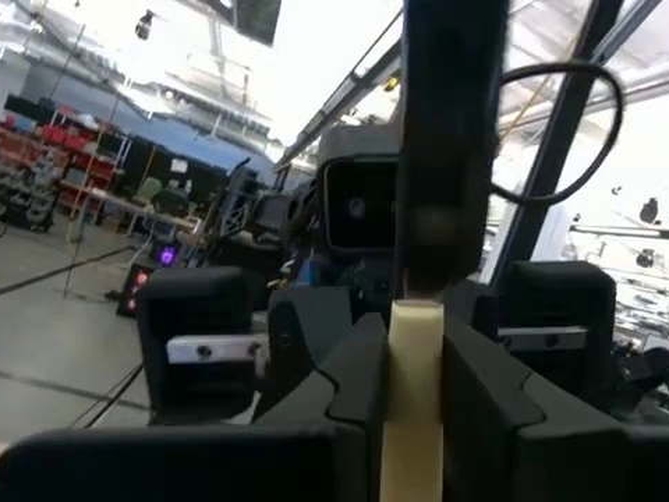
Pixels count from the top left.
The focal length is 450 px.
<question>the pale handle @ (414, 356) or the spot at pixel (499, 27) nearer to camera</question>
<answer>the spot at pixel (499, 27)</answer>
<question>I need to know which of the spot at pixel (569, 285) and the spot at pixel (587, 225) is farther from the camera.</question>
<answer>the spot at pixel (587, 225)</answer>
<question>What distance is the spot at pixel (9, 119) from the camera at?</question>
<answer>489 cm</answer>
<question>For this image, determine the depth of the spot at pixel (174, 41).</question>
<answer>503 cm</answer>
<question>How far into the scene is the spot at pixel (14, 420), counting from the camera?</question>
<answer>219 cm</answer>
